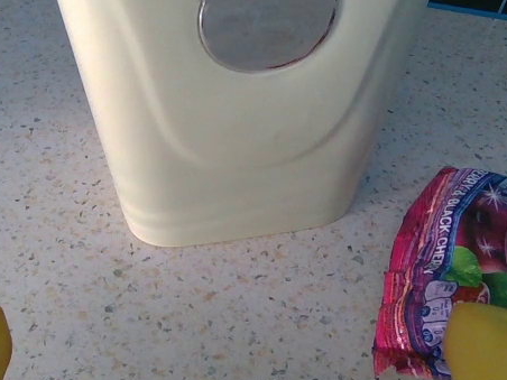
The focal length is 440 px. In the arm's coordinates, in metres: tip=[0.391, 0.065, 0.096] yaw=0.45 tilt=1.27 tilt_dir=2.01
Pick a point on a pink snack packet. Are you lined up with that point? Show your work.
Pink snack packet: at (485, 238)
Spot straight below the gripper: below the image
Gap right in the image ~ 0.098 m
Gap up in the image ~ 0.056 m
Image right, in the arm's axes = (cos(yaw), sin(yaw)) = (cos(0.45), sin(0.45)) = (0.900, 0.435)
Image up, in the arm's axes = (-sin(yaw), cos(yaw)) = (-0.435, 0.900)
Move = gap right * image right + gap up * image up = 0.098 * (0.900, 0.435) + 0.056 * (-0.435, 0.900) = (0.064, 0.093) m
Goal = tip + move = (0.391, 0.065) + (0.064, 0.093) = (0.455, 0.158) m
Length of the move = sqrt(0.064**2 + 0.093**2) = 0.113 m
Lined up (within 0.02 m)? 0.113 >= 0.02, so no
